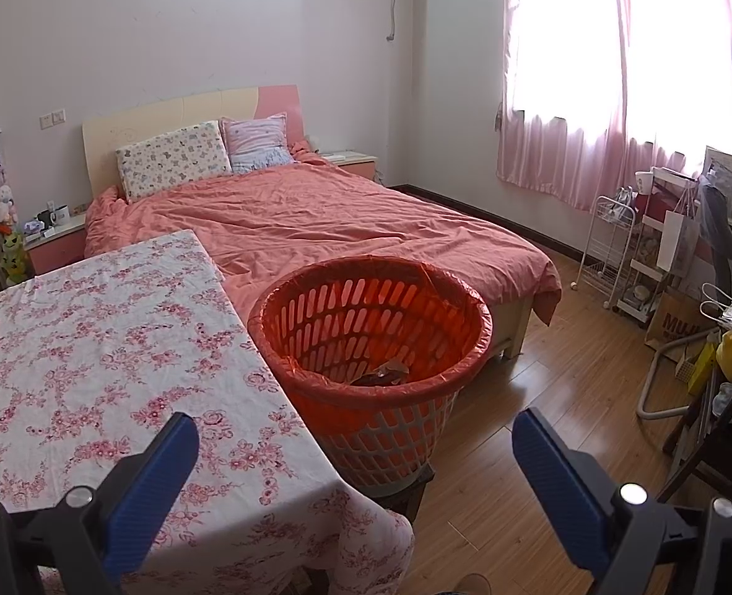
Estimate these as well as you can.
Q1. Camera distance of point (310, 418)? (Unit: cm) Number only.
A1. 36.8

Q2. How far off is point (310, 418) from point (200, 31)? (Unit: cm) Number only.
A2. 261.2

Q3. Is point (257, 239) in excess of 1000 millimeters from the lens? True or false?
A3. true

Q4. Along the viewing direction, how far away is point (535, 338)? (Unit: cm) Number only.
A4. 159.1

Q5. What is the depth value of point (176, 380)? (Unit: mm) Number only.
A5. 318

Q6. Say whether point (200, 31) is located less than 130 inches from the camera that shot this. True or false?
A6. true

